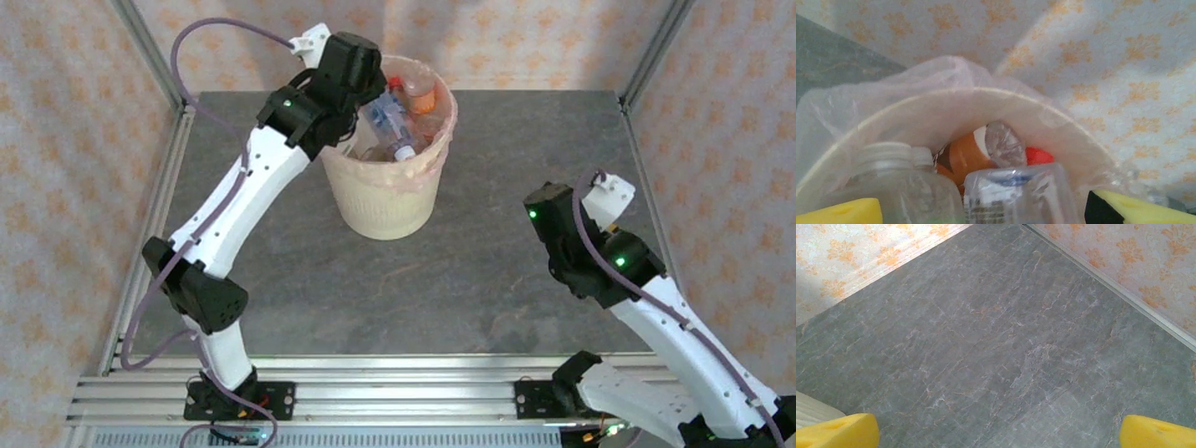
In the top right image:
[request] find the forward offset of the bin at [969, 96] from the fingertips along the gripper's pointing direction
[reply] About 11.6 cm, forward only.
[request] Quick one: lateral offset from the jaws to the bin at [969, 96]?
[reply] Probably 1.0 cm left.
